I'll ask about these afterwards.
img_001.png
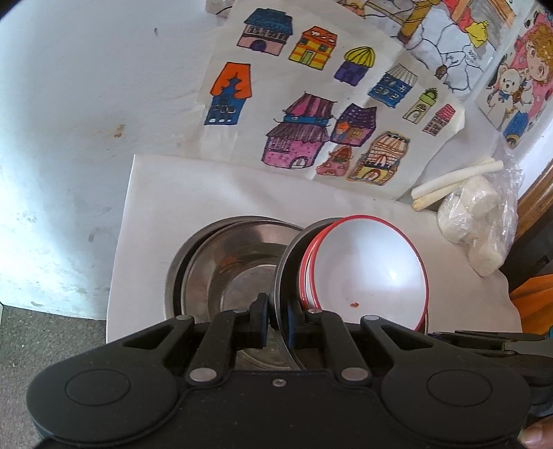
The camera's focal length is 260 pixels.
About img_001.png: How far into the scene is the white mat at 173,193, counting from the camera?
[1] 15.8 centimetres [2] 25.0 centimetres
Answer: 2
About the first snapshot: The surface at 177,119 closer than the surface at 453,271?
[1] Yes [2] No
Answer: 1
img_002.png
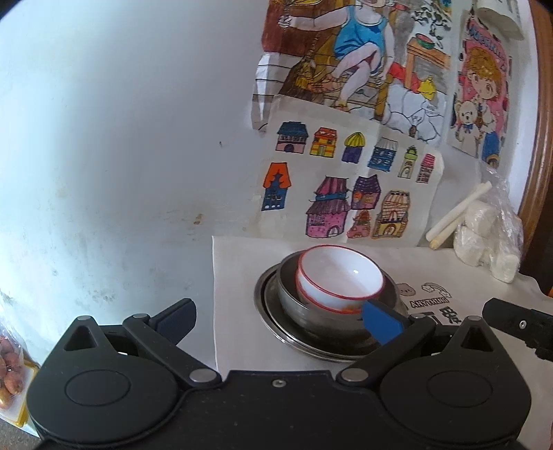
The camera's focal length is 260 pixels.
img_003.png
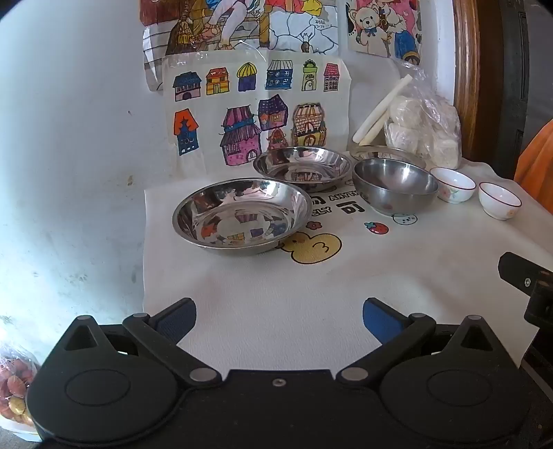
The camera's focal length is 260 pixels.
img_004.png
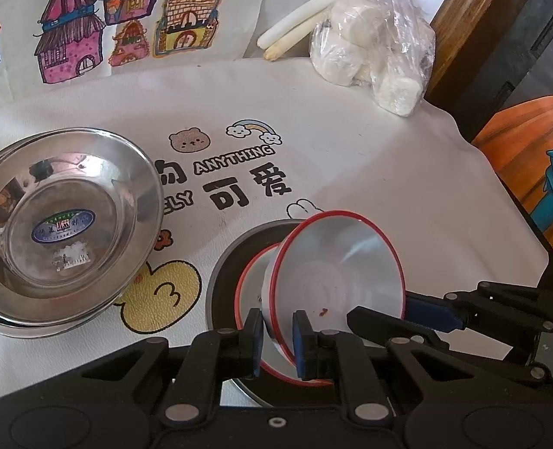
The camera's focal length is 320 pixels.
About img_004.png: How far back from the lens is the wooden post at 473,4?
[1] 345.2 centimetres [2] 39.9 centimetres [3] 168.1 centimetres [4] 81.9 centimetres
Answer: 2
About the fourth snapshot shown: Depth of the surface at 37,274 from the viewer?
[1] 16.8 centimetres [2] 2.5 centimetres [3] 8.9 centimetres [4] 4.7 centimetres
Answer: 1
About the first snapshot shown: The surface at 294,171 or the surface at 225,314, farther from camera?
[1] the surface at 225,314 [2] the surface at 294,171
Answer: 2
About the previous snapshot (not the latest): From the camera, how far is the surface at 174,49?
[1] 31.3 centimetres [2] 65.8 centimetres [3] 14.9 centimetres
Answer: 1
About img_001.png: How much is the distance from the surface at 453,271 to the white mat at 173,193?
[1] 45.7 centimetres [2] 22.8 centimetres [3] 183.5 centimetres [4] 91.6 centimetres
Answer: 1
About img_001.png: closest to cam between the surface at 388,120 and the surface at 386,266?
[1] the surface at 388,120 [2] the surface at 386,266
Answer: 2
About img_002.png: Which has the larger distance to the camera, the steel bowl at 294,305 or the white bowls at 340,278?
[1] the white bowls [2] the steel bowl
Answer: 1
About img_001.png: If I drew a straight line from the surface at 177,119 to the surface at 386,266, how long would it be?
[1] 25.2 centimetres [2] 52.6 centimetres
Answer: 1
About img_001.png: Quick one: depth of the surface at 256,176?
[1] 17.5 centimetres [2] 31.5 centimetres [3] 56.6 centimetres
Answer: 2
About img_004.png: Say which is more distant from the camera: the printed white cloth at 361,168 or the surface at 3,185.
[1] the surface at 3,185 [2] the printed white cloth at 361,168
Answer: 2
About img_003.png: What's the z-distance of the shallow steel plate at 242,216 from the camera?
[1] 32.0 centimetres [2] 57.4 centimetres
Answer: 1
